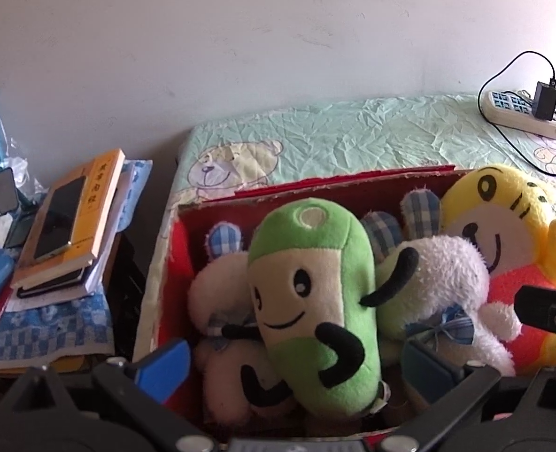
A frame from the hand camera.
Any idea how far the red box @ 175,246 is from the cluttered side counter @ 52,330?
[A] 1169 mm
[B] 137 mm
[C] 572 mm
[D] 280 mm

D

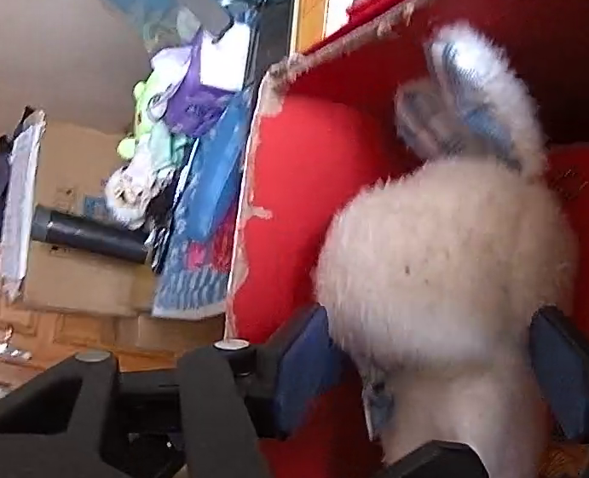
Any idea how far pixel 4,367 is from pixel 314,246?
[A] 1187 mm
[B] 2486 mm

B

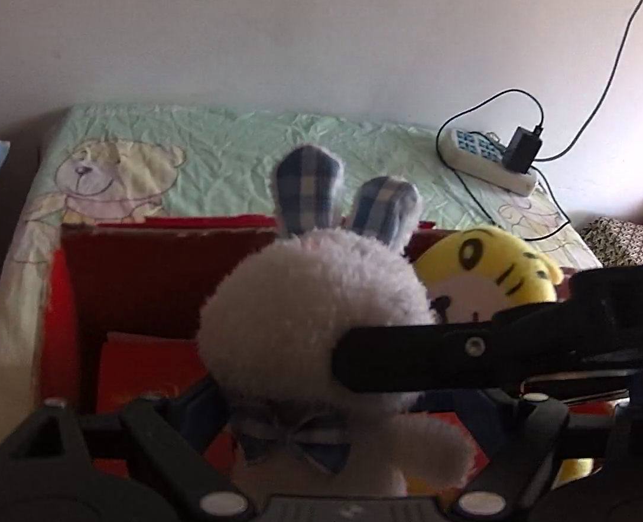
Any idea how far pixel 340,366 is from the white bunny @ 312,302? A rough figure will do.

19 mm

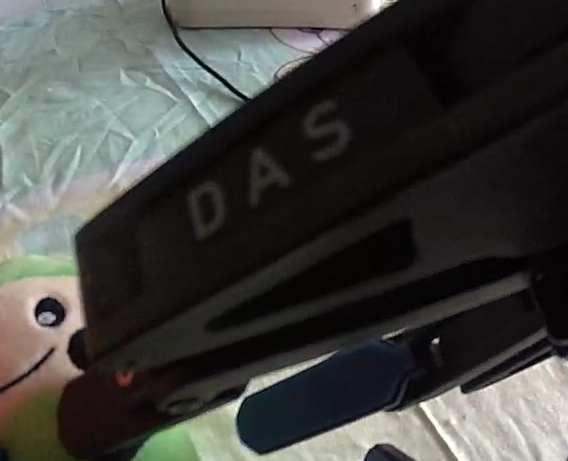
Any idea how far pixel 197,256 is from pixel 69,449?
[A] 53 mm
[B] 20 mm
[C] 84 mm
[D] 33 mm

C

